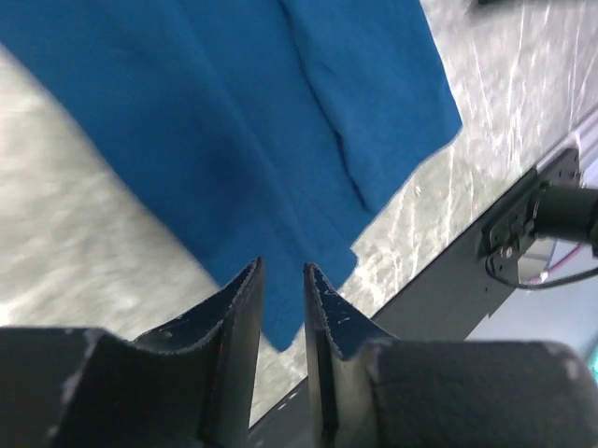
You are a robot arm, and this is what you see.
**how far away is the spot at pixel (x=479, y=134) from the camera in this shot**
About 34.6 cm.

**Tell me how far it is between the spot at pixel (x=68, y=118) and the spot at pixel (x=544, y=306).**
About 58.4 cm.

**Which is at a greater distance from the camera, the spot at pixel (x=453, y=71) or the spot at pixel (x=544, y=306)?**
The spot at pixel (x=544, y=306).

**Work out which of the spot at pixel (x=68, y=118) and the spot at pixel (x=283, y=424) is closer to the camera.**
The spot at pixel (x=68, y=118).

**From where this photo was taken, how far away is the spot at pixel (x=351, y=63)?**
About 24.4 cm.

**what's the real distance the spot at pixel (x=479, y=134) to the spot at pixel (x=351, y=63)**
About 17.3 cm.

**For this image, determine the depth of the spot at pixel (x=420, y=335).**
About 35.1 cm.

